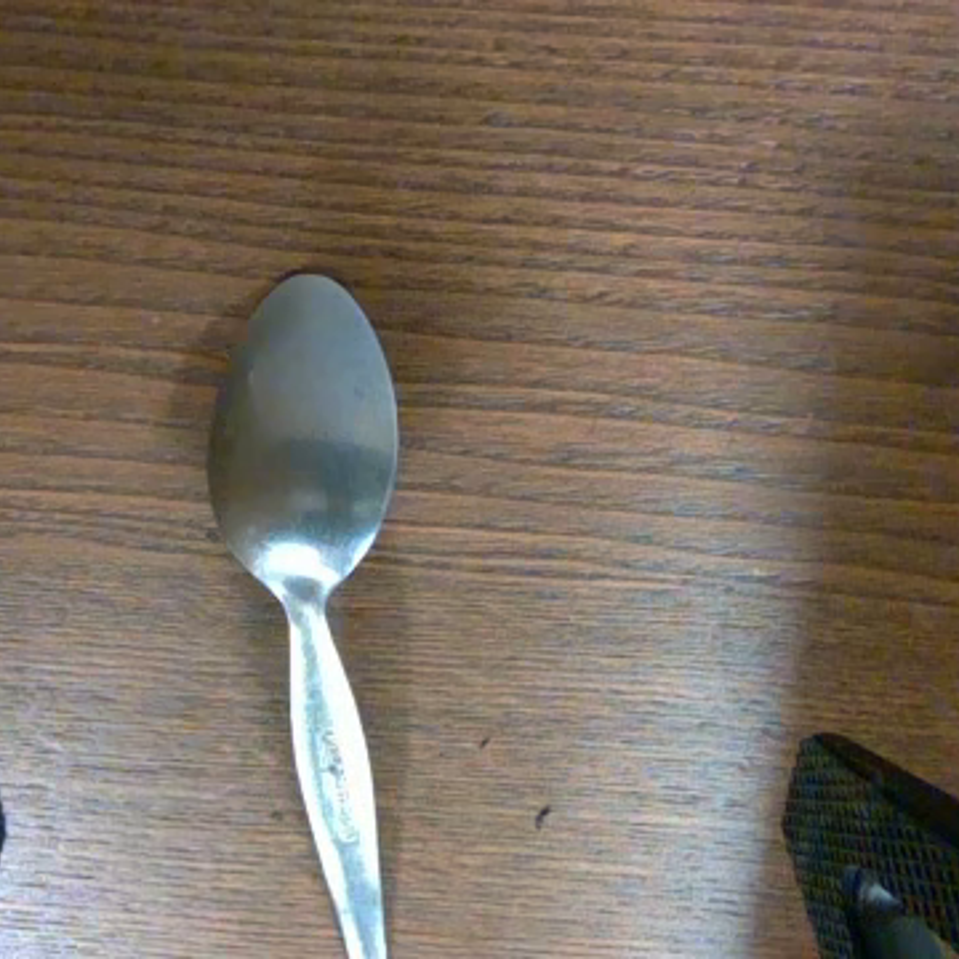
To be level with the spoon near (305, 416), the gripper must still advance 4.6 centimeters.
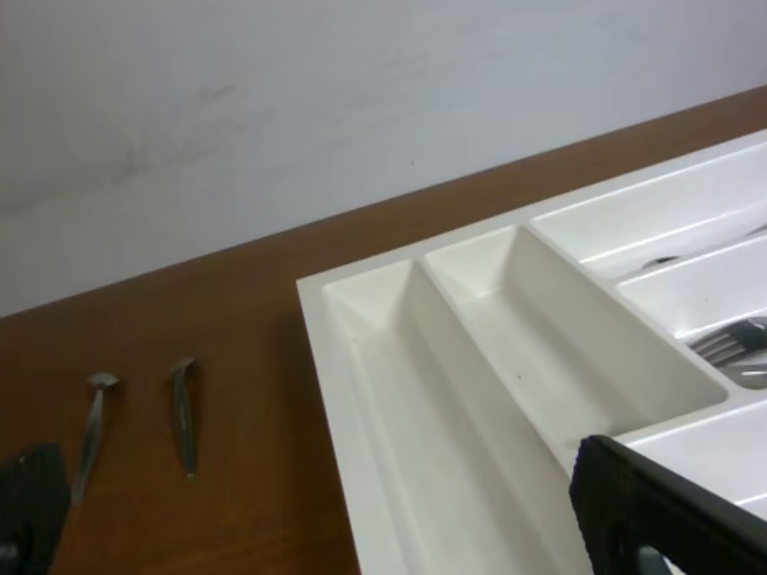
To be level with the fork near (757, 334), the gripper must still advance 18.2 centimeters.
